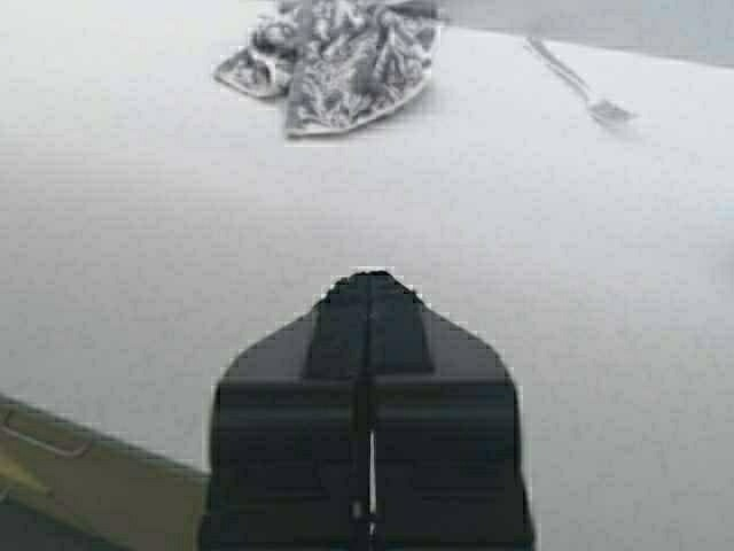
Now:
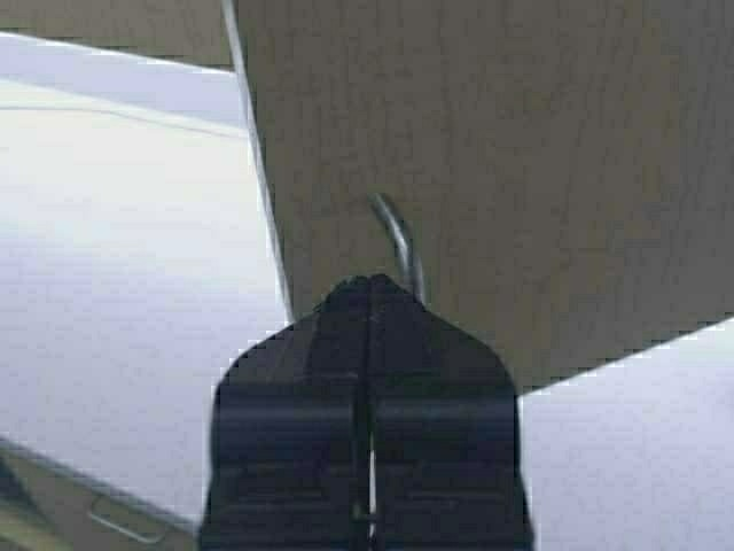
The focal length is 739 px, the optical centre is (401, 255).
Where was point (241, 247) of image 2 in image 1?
[158, 115]
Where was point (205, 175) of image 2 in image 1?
[117, 34]
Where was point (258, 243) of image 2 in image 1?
[179, 110]
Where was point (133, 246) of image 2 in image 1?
[31, 121]
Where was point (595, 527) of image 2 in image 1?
[578, 422]
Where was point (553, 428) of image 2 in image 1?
[527, 308]
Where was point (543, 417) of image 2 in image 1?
[515, 295]
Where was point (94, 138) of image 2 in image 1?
out of view
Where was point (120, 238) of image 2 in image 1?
[16, 112]
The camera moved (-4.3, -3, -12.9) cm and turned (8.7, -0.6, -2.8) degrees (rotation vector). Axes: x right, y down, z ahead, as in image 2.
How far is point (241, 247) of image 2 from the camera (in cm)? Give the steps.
Match in image 1: (158, 115)
Lens distortion: small
With the camera's turn undone = (158, 115) rotated by (-8.7, 0.6, 2.8) degrees = (175, 218)
Parallax in x = 175 - 241 = -66 px
Pixels from centre = 175 - 401 = -226 px
Depth = (focal length * move right - pixels from centre * move ahead) / parallax = (739 * (-4.3) - (-226) * (-12.9)) / (-66) = (-3177.7 - 2915.4) / (-66) = -6093.1 / (-66) = 92.3 cm
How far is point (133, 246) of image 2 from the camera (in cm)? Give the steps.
Match in image 1: (31, 121)
Lens distortion: small
With the camera's turn undone = (31, 121) rotated by (-8.7, 0.6, 2.8) degrees = (51, 218)
Parallax in x = 51 - 133 = -82 px
Pixels from centre = 51 - 401 = -350 px
Depth = (focal length * move right - pixels from centre * move ahead) / parallax = (739 * (-4.3) - (-350) * (-12.9)) / (-82) = (-3177.7 - 4515) / (-82) = -7692.7 / (-82) = 93.8 cm
